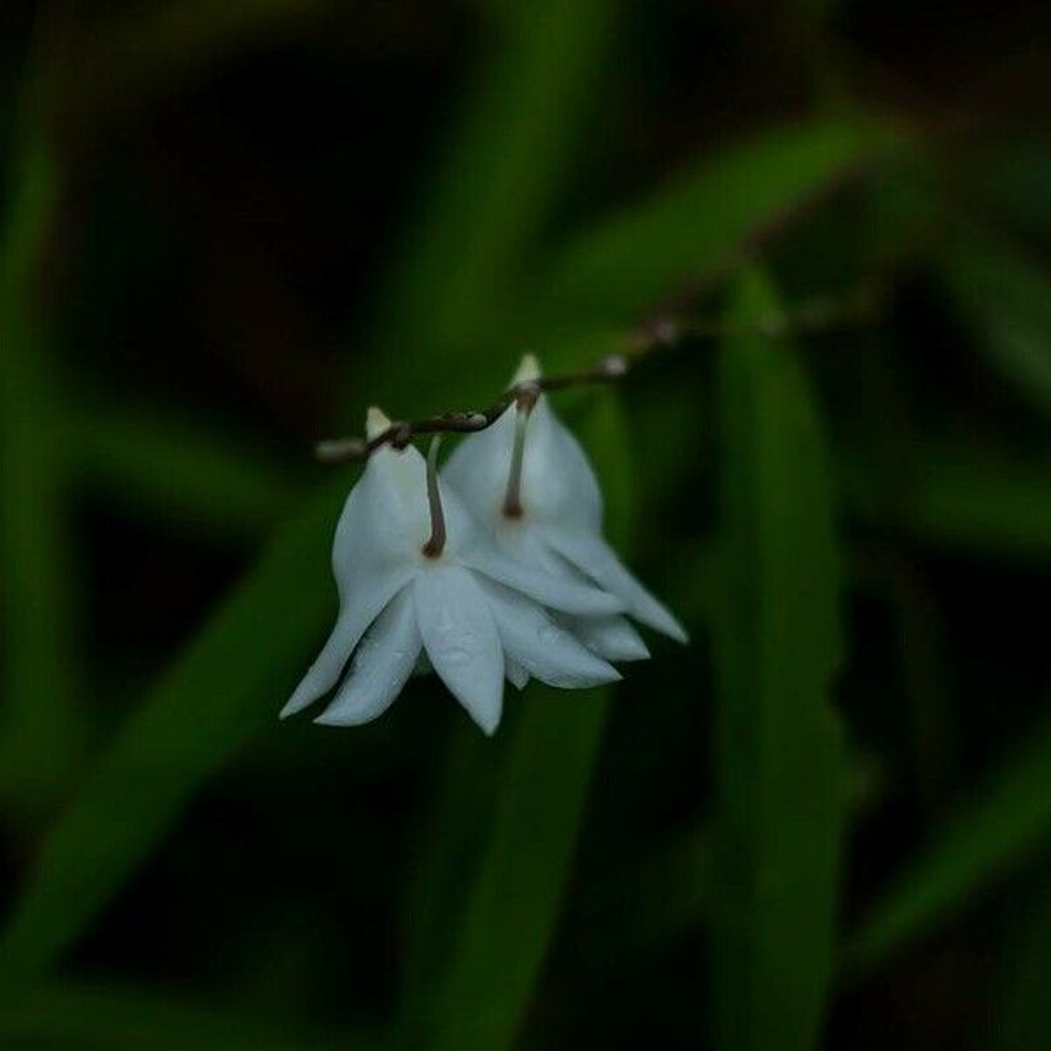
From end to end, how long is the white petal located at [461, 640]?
About 1.3 cm.
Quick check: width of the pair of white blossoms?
About 2.8 cm.
